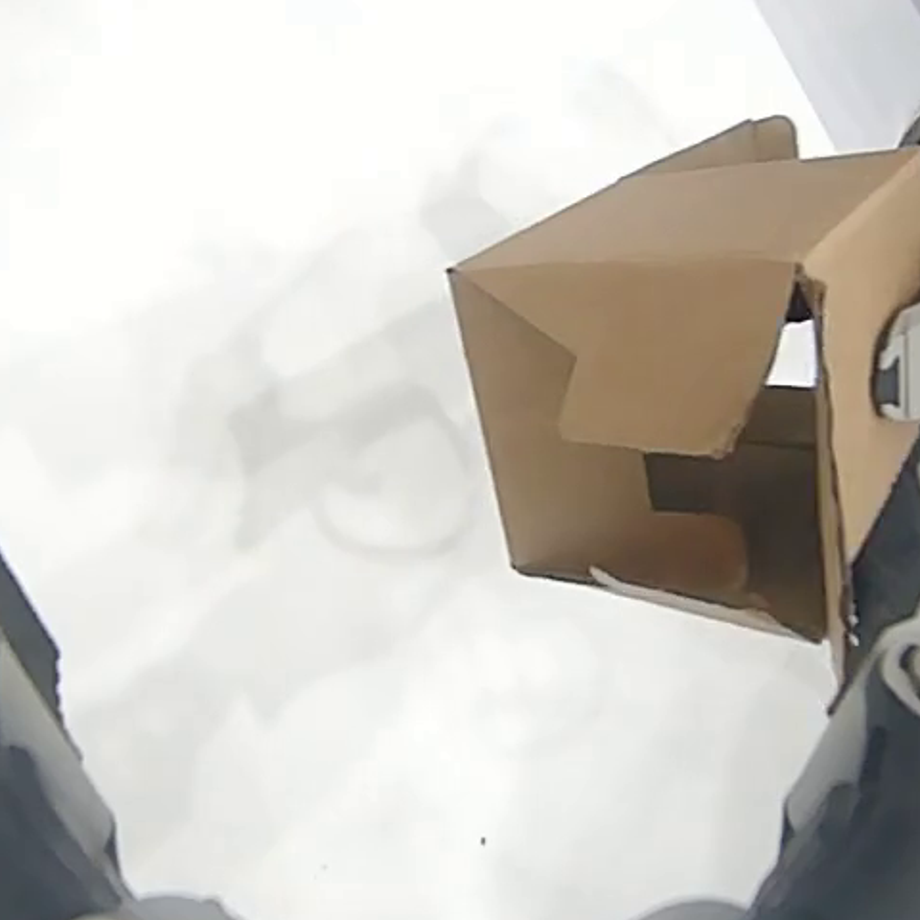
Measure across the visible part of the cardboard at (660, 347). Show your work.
Actual span ≈ 8.9 cm
Edges: (453, 297), (870, 398)
Apparent span = √((870 - 453)² + (398 - 297)²) = 429 px
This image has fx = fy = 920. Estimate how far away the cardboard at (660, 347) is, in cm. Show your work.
Distance = focal length × actual span / apparent span = 920 × 8.9 / 429 = 19.1 cm
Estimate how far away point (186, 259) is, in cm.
32.7
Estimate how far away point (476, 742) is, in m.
0.354
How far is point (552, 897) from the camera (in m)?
0.359
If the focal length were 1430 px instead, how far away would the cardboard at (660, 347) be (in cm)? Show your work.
Distance = focal length × actual span / apparent span = 1430 × 8.9 / 429 = 29.7 cm
